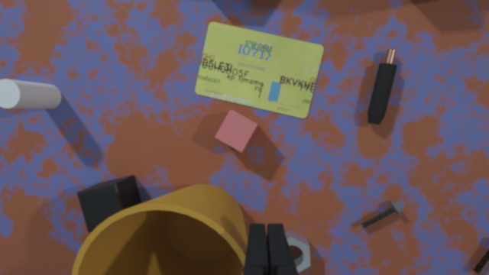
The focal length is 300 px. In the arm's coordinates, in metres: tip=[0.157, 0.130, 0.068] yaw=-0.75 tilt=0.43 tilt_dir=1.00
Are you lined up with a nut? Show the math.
Nut: pixel (303, 244)
Spot straight below the gripper: (266, 187)
Offset right in the picture ≈ 0.027 m
Offset up in the picture ≈ -0.038 m
Picture right, in the arm's axes = (cos(yaw), sin(yaw)) = (cos(-0.75), sin(-0.75)) = (0.732, -0.682)
Picture up, in the arm's axes = (-sin(yaw), cos(yaw)) = (0.682, 0.732)
Move = offset right * picture right + offset up * picture up = 0.027 * (0.732, -0.682) + (-0.038) * (0.682, 0.732) = (-0.006, -0.046) m
Target = tip + move = (0.157, 0.130) + (-0.006, -0.046) = (0.151, 0.084) m
Length of the move = sqrt((-0.006)^2 + (-0.046)^2) = 0.046 m
Lined up (within 0.02 m)? 0.046 >= 0.02, so no
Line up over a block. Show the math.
Block: pixel (236, 131)
Spot straight below the gripper: (266, 187)
Offset right in the picture ≈ -0.020 m
Offset up in the picture ≈ 0.045 m
Picture right, in the arm's axes = (cos(yaw), sin(yaw)) = (cos(-0.75), sin(-0.75)) = (0.732, -0.682)
Picture up, in the arm's axes = (-sin(yaw), cos(yaw)) = (0.682, 0.732)
Move = offset right * picture right + offset up * picture up = -0.020 * (0.732, -0.682) + 0.045 * (0.682, 0.732) = (0.016, 0.047) m
Target = tip + move = (0.157, 0.130) + (0.016, 0.047) = (0.173, 0.177) m
Length of the move = sqrt(0.016^2 + 0.047^2) = 0.050 m
Lined up already (within 0.02 m)? 0.050 >= 0.02, so no
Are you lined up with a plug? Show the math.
Plug: pixel (382, 88)
Spot straight below the gripper: (266, 187)
Offset right in the picture ≈ 0.079 m
Offset up in the picture ≈ 0.074 m
Picture right, in the arm's axes = (cos(yaw), sin(yaw)) = (cos(-0.75), sin(-0.75)) = (0.732, -0.682)
Picture up, in the arm's axes = (-sin(yaw), cos(yaw)) = (0.682, 0.732)
Move = offset right * picture right + offset up * picture up = 0.079 * (0.732, -0.682) + 0.074 * (0.682, 0.732) = (0.108, 0.000) m
Target = tip + move = (0.157, 0.130) + (0.108, 0.000) = (0.265, 0.130) m
Length of the move = sqrt(0.108^2 + 0.000^2) = 0.108 m
Lined up (within 0.02 m)? 0.108 >= 0.02, so no
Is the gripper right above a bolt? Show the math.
Bolt: pixel (384, 214)
Spot straight below the gripper: (266, 187)
Offset right in the picture ≈ 0.086 m
Offset up in the picture ≈ -0.017 m
Picture right, in the arm's axes = (cos(yaw), sin(yaw)) = (cos(-0.75), sin(-0.75)) = (0.732, -0.682)
Picture up, in the arm's axes = (-sin(yaw), cos(yaw)) = (0.682, 0.732)
Move = offset right * picture right + offset up * picture up = 0.086 * (0.732, -0.682) + (-0.017) * (0.682, 0.732) = (0.051, -0.071) m
Target = tip + move = (0.157, 0.130) + (0.051, -0.071) = (0.208, 0.059) m
Length of the move = sqrt(0.051^2 + (-0.071)^2) = 0.087 m
Lined up (within 0.02 m)? 0.087 >= 0.02, so no
